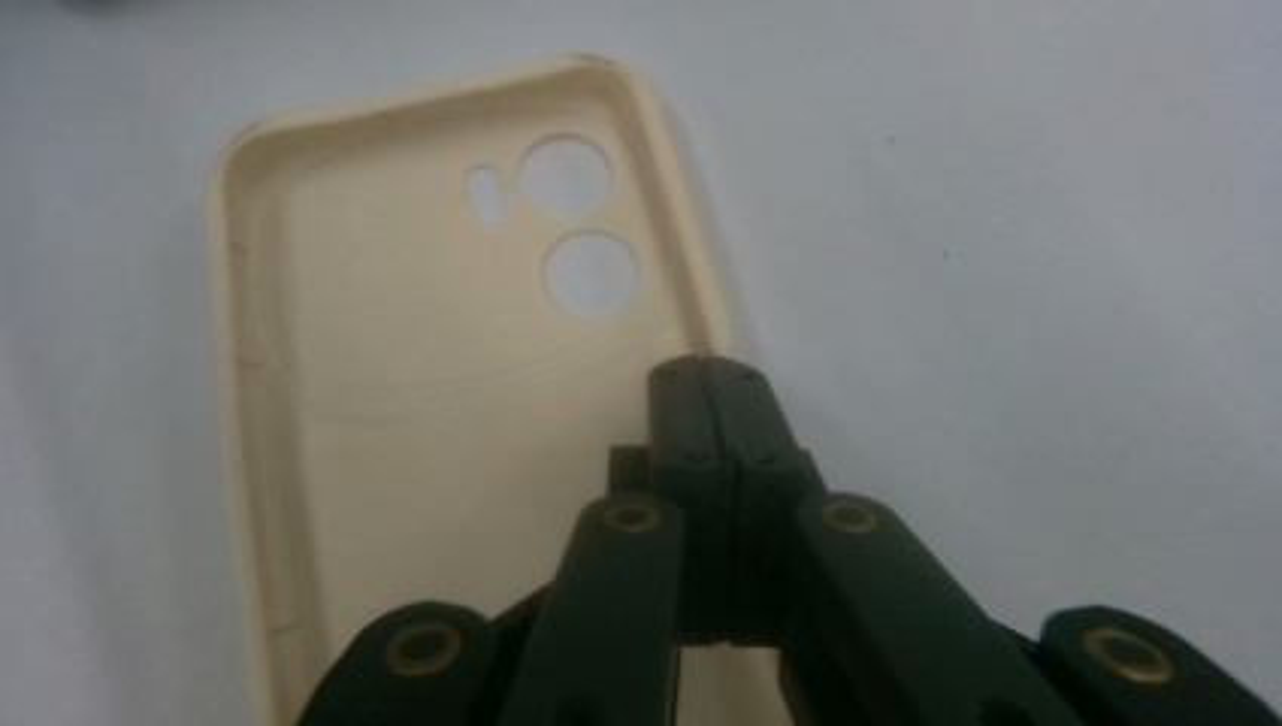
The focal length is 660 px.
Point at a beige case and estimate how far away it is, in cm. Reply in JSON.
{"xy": [433, 400], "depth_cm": 9.8}
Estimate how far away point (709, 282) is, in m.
0.102
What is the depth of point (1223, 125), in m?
0.129
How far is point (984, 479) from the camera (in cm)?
11.3
